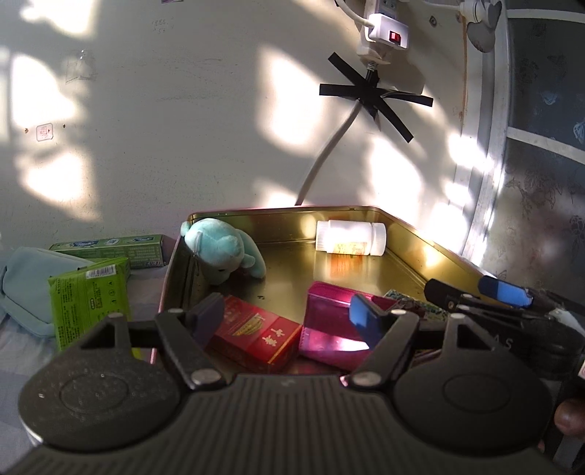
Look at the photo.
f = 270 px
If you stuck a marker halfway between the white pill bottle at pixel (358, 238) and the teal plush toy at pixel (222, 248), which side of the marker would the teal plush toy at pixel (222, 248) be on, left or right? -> left
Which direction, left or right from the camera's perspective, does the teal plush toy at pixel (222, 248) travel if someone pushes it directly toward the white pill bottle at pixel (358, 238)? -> right
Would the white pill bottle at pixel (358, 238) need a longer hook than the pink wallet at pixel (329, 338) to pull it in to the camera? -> yes
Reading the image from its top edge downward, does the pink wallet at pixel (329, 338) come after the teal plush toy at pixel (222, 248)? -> yes
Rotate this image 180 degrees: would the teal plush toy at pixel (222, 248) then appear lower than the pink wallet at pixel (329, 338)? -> yes
